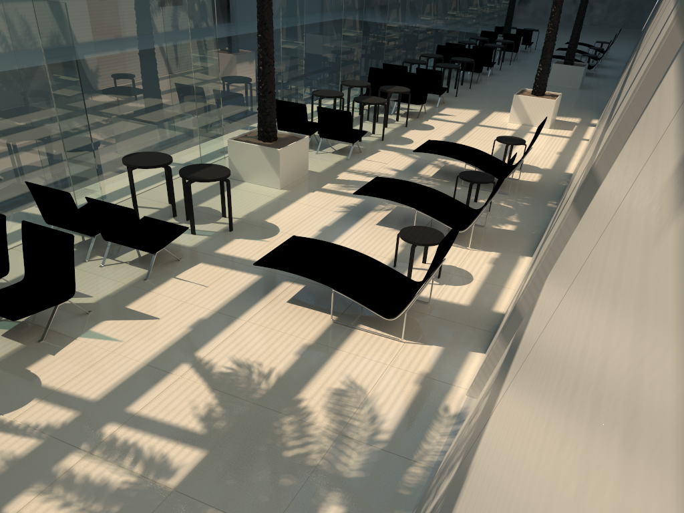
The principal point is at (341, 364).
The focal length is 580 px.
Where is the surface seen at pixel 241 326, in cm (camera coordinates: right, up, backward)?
(-107, 41, -619)

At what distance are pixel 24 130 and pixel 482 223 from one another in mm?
6315

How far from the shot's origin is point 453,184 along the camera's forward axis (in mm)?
10350

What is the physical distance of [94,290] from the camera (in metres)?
6.61

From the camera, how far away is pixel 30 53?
6.85 meters

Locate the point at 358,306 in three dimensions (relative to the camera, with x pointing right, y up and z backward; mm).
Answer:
(187, 661, -6641)

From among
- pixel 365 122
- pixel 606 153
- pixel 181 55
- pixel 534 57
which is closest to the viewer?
pixel 606 153

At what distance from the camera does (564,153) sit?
1235cm

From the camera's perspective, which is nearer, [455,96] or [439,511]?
[439,511]

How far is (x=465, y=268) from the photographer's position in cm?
761

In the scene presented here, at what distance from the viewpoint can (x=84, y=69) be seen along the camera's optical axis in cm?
758

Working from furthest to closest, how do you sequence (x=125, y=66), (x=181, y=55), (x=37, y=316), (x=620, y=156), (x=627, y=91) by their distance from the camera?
(x=181, y=55) > (x=125, y=66) > (x=37, y=316) > (x=627, y=91) > (x=620, y=156)

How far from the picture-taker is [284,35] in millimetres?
11358

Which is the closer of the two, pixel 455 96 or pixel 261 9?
pixel 261 9

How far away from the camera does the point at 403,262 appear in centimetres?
766

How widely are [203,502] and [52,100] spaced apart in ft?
19.3

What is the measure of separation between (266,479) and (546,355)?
11.5 feet

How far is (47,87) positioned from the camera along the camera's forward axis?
23.5ft

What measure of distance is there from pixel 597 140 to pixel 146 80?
6.39 meters

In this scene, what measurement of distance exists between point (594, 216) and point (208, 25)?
355 inches

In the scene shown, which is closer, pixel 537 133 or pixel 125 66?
pixel 125 66

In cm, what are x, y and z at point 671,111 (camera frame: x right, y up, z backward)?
(71, 55, -126)

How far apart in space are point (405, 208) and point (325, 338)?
404 centimetres
